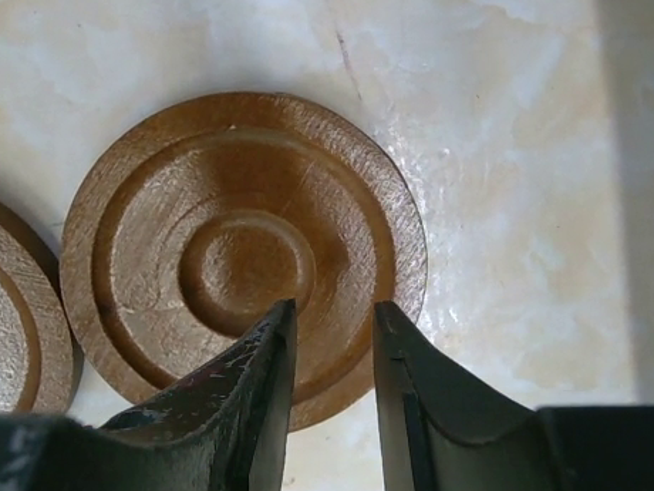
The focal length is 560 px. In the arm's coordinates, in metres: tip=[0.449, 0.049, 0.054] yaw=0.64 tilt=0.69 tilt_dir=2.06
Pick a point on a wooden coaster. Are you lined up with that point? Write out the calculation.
Wooden coaster: pixel (236, 202)
Going straight down, the gripper lands at: (325, 284)
Gap right in the image ≈ -0.026 m
Gap up in the image ≈ 0.026 m
Image right, in the arm's axes = (cos(yaw), sin(yaw)) = (cos(0.64), sin(0.64)) = (0.802, 0.597)
Image up, in the arm's axes = (-sin(yaw), cos(yaw)) = (-0.597, 0.802)
Move = gap right · image right + gap up · image up = -0.026 · (0.802, 0.597) + 0.026 · (-0.597, 0.802) = (-0.036, 0.005) m
New position = tip + move = (0.449, 0.049) + (-0.036, 0.005) = (0.413, 0.054) m
Length of the move = √((-0.036)² + 0.005²) = 0.036 m
Lined up (within 0.02 m)? 0.036 ≥ 0.02, so no
